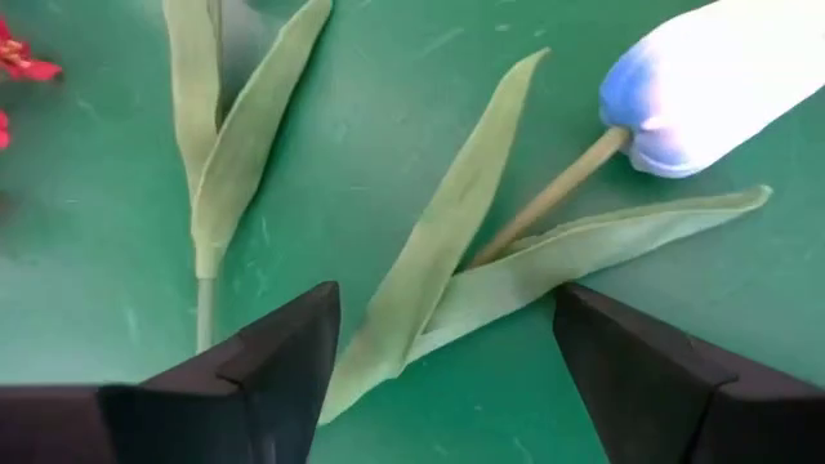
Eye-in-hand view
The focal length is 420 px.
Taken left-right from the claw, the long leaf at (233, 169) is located 2.3in to the left.
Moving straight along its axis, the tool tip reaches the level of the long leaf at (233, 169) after 0.7in.
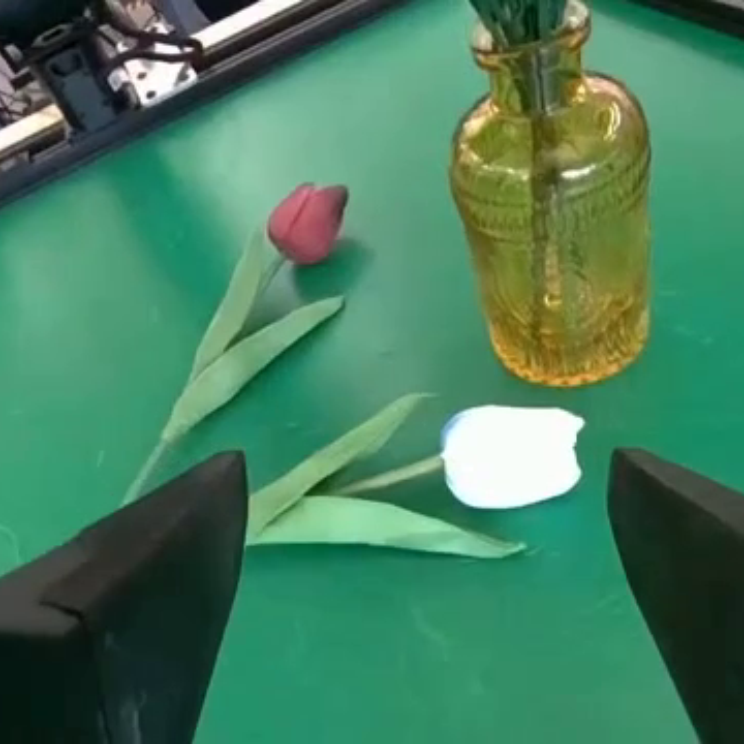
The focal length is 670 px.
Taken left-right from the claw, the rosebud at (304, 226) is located 1.4in to the left.
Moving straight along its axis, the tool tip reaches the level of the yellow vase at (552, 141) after 4.4in.
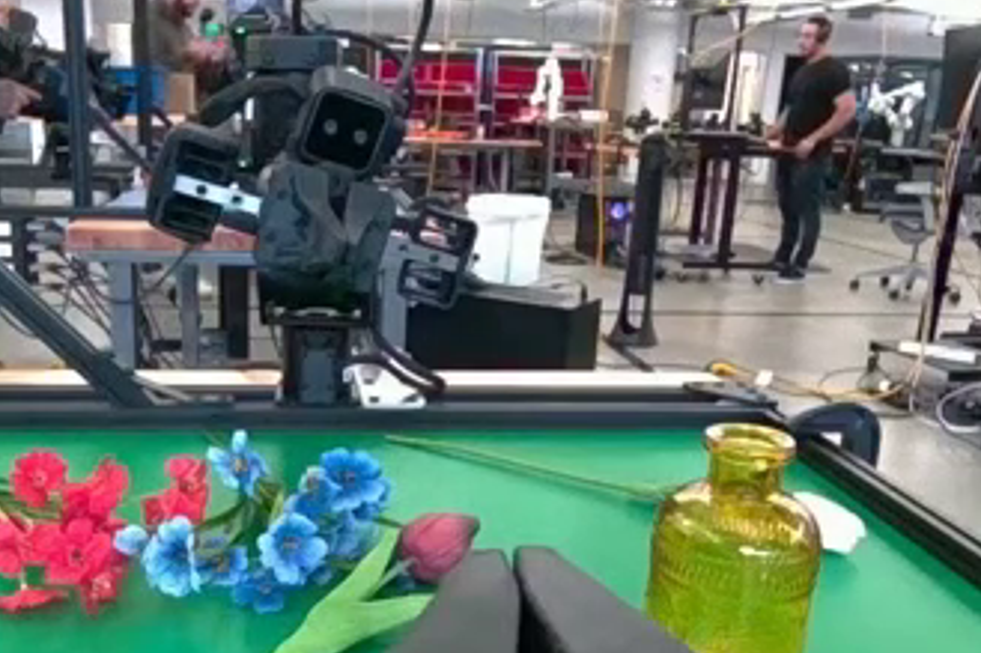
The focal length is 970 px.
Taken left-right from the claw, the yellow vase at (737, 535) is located 4.8in to the right.
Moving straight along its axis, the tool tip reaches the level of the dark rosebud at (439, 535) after 14.3in.
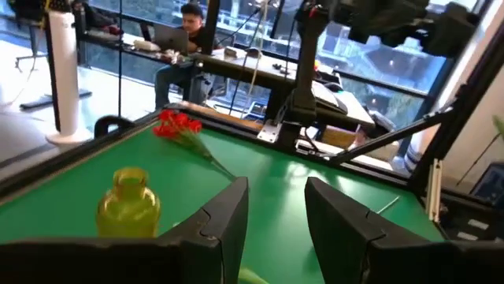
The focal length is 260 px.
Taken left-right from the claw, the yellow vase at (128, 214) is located 5.5in to the left.
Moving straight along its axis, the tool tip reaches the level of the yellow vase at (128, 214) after 4.9in.
